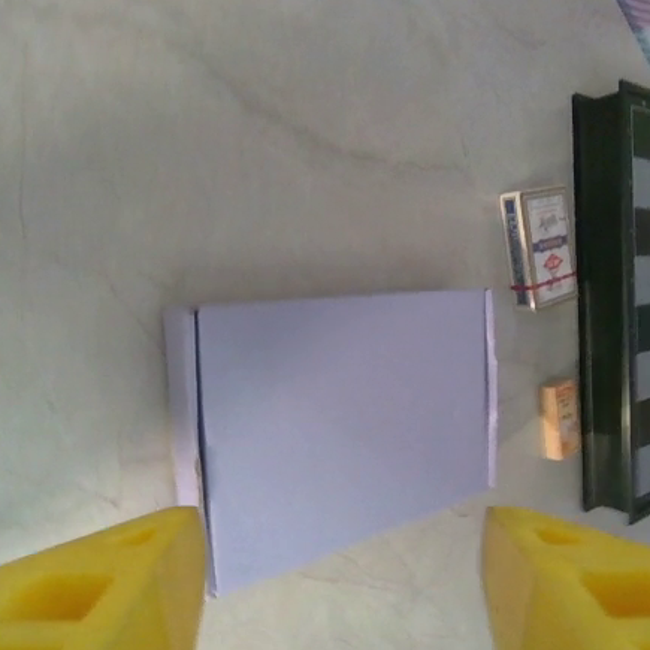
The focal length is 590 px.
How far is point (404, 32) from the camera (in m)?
0.371
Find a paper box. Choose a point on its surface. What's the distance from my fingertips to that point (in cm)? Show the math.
Where the fingertips would meet: pixel (344, 539), depth ≈ 9.3 cm
Paper box: pixel (341, 420), depth ≈ 30.6 cm
Forward = object depth − fingertip depth = 30.6 − 9.3 = 21.3 cm
Right of the fingertips ≈ 0.0 cm
Down from the fingertips ≈ 1.9 cm
Distance = √(forward² + right² + down²) = √(21.3² + 0.0² + 1.9²) = 21.4 cm
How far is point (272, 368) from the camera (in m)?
0.280
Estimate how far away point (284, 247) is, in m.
0.320
